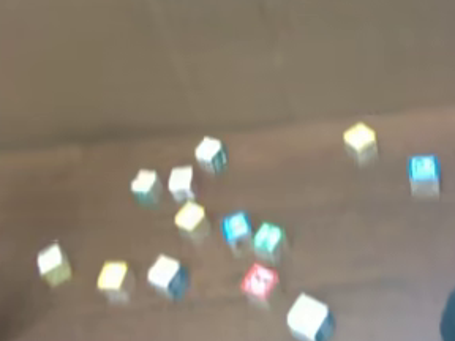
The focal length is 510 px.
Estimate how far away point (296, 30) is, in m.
0.643
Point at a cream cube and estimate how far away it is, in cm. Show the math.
Pixel: (310, 319)
Opposite edges: (289, 310), (331, 332)
Size in the image = √((331 − 289)² + (332 − 310)²) = 47 px
Physical size ≈ 4.5 cm
Distance = focal length × physical size / size in the image = 510 × 4.5 / 47 = 48.8 cm
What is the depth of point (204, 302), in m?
0.574
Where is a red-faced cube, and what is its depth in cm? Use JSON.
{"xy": [258, 286], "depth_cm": 53.3}
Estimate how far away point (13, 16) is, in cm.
74.5
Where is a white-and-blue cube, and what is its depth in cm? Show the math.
Pixel: (422, 166)
Opposite edges: (424, 155), (424, 196)
Size in the image = 196 − 155 = 41 px
Physical size ≈ 4.7 cm
Distance = focal length × physical size / size in the image = 510 × 4.7 / 41 = 58.5 cm
